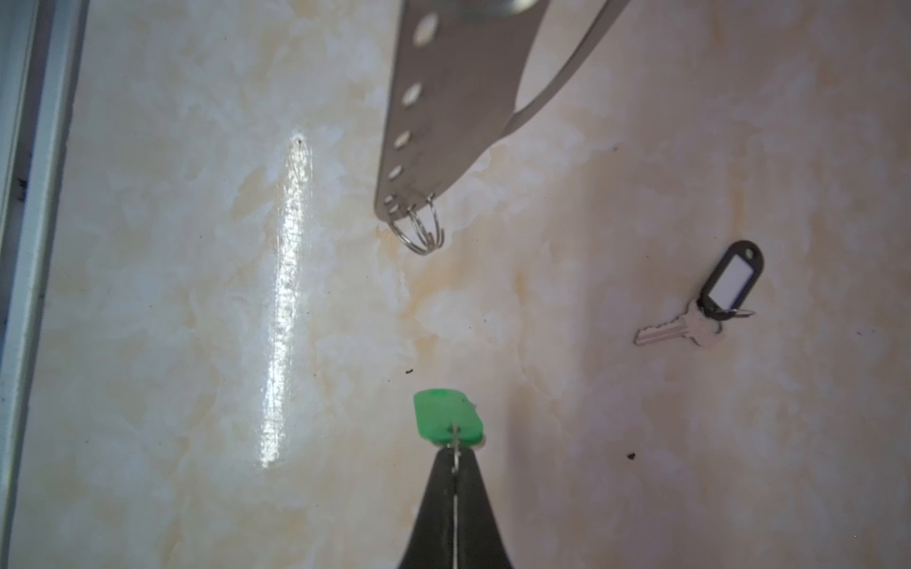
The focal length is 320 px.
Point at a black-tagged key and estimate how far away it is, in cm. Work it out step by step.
Pixel: (738, 269)
Opposite edges: (721, 320), (741, 240)
Apparent span = sqrt((741 - 721)^2 + (320 - 240)^2) = 82 px
Actual span ≈ 4.5 cm
Distance = focal length * actual span / apparent span = 320 * 4.5 / 82 = 17.6 cm
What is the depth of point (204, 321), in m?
0.158
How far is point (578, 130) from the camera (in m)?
0.177
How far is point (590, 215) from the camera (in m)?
0.176
